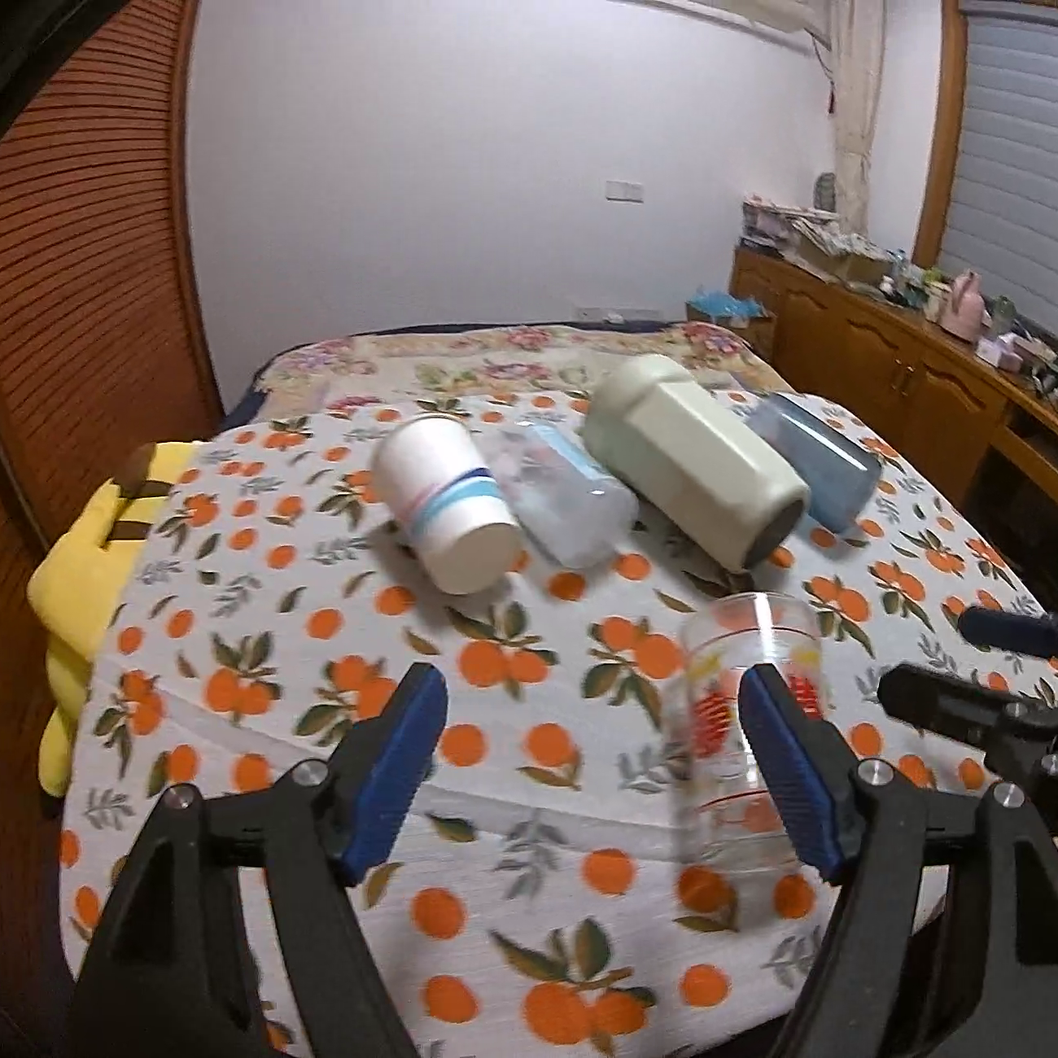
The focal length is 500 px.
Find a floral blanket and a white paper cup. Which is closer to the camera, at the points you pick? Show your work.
Floral blanket: pixel (366, 369), depth ≈ 106.1 cm
White paper cup: pixel (435, 479), depth ≈ 24.3 cm
Depths: 24.3 < 106.1
Answer: white paper cup
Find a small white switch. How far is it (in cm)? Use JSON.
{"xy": [615, 189], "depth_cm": 174.4}
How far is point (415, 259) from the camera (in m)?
1.72
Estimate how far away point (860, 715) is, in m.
0.23
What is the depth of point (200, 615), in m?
0.22
